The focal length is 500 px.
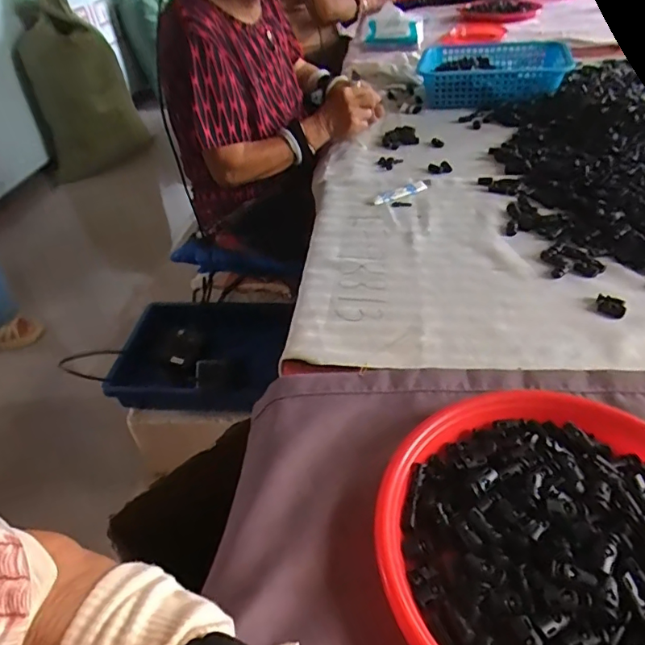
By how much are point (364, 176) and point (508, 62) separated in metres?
0.55

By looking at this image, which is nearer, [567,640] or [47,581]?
[47,581]

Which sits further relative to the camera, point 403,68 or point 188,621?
point 403,68

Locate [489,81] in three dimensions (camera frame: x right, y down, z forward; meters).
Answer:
(0.341, -0.491, 1.026)

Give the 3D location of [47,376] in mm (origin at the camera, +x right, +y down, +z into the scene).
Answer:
(-705, 140, 1292)

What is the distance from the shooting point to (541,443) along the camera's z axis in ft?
1.34

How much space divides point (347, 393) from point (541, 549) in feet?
0.69

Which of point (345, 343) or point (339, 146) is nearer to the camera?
point (345, 343)

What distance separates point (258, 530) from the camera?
1.272ft

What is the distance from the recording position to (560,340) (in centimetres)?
53.2

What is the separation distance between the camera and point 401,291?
61.0 cm

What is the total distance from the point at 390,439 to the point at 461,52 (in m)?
1.06

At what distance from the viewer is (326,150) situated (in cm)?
98.3

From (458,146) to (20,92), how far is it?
1.55 meters

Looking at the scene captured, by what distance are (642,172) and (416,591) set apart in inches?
25.53

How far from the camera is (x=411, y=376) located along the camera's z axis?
1.637 feet

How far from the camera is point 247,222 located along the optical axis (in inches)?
41.95

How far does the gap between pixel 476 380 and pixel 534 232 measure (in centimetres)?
28.9

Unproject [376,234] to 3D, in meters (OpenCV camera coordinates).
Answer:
(0.078, -0.126, 0.717)

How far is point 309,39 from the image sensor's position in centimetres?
173.7

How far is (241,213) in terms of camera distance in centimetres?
103.7

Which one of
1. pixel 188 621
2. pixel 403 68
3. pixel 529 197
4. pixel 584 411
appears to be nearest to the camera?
pixel 188 621

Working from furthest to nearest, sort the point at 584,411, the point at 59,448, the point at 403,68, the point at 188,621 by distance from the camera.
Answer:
the point at 59,448 > the point at 403,68 > the point at 584,411 > the point at 188,621
